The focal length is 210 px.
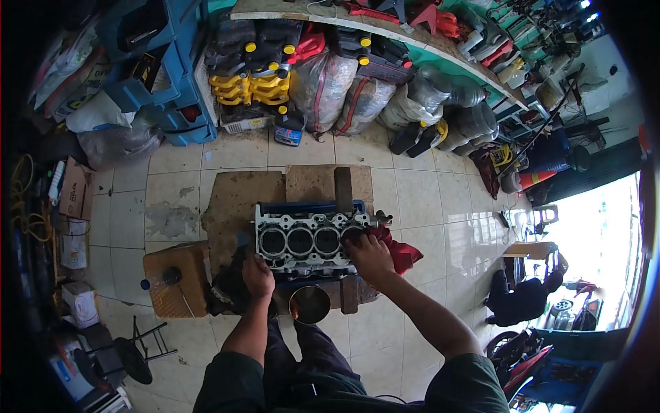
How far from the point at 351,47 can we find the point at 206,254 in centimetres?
112.1

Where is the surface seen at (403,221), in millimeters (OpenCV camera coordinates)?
(515, 113, 1484)

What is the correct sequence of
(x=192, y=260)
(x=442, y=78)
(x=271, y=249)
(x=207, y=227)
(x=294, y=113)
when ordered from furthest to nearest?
(x=442, y=78)
(x=294, y=113)
(x=207, y=227)
(x=192, y=260)
(x=271, y=249)

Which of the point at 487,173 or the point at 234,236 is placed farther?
the point at 487,173

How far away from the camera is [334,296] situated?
894 mm

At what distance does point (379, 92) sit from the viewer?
1091mm

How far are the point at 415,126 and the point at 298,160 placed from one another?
0.889 metres

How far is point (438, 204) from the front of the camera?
1645 millimetres

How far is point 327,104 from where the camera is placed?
3.594 feet

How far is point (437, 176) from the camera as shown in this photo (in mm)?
1686

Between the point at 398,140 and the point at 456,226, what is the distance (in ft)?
3.162

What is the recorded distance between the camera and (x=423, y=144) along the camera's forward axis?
55.56 inches

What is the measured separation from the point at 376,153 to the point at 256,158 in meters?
0.864

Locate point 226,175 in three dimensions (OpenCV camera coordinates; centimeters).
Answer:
(-47.9, -13.7, 85.7)

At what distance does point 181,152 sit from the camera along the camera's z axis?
112.0 centimetres

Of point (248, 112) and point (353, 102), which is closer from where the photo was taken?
point (248, 112)

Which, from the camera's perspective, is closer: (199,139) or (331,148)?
(199,139)

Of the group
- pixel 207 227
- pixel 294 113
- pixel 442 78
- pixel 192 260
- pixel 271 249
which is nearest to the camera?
pixel 271 249

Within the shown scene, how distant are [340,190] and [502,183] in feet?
8.625

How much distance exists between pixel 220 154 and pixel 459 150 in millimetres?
2112

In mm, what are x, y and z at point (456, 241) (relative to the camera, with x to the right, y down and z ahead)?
(1115, 330, 1667)

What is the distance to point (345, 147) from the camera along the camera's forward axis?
1.467 m

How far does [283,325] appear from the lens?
1187 mm
